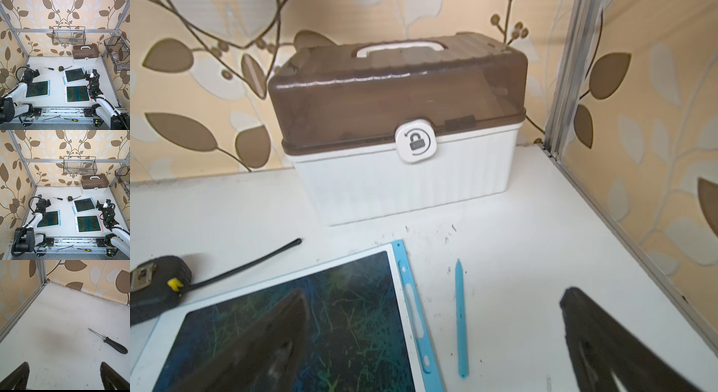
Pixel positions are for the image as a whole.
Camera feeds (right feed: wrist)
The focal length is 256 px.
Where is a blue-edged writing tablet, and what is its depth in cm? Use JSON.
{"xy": [362, 311], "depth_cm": 28.7}
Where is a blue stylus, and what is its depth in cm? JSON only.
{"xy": [461, 315], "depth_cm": 27.8}
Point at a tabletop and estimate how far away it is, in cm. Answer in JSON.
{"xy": [516, 212], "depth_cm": 39.9}
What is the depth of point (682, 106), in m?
0.32
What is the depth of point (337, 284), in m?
0.32
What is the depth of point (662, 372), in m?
0.06
